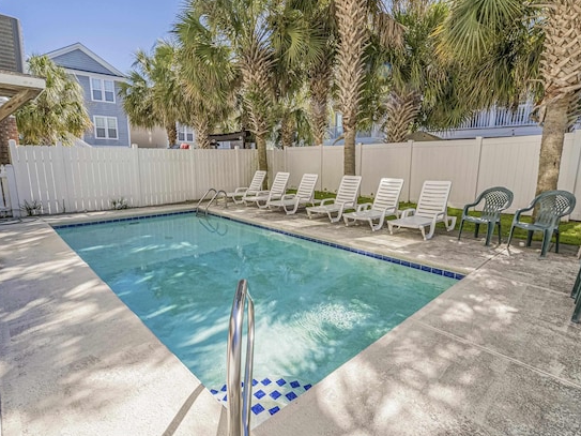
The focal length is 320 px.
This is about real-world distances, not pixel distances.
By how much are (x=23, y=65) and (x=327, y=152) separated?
8863 millimetres

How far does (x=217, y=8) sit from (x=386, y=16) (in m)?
4.76

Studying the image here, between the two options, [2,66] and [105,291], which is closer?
[105,291]

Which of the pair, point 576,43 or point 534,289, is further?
point 576,43

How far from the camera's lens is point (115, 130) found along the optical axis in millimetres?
19821

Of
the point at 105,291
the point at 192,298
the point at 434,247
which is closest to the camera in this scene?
the point at 105,291

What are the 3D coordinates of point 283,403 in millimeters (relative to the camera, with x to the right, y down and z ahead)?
(-62, 1469, 2549)

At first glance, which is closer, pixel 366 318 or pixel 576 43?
pixel 366 318

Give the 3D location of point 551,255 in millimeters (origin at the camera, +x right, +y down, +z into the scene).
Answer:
(4121, 590, 5125)

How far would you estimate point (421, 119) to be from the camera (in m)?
12.0

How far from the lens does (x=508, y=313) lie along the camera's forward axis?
3.28 m

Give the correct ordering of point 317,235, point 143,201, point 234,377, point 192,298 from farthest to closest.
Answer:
point 143,201 → point 317,235 → point 192,298 → point 234,377

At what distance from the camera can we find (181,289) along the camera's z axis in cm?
473

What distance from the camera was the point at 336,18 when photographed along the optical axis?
911cm

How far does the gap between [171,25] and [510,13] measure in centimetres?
864

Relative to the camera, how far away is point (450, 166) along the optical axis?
30.1ft

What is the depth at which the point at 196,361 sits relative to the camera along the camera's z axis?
3135 mm

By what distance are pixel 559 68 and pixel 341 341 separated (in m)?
5.73

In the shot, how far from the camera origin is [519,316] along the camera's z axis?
321 cm

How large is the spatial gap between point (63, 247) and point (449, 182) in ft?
24.8

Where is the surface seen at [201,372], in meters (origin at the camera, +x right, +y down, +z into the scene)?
(-0.83, 1.44, 2.98)

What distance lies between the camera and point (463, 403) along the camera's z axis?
207cm

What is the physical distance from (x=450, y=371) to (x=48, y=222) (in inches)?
366
